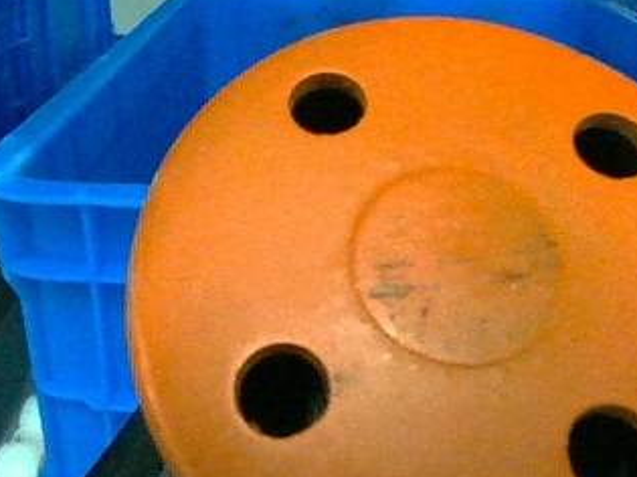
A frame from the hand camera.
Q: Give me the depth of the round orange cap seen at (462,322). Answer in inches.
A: 2.7 inches
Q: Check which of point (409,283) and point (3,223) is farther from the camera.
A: Point (3,223)
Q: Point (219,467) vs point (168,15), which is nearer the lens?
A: Point (219,467)
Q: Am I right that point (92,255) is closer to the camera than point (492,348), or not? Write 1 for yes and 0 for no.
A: 0
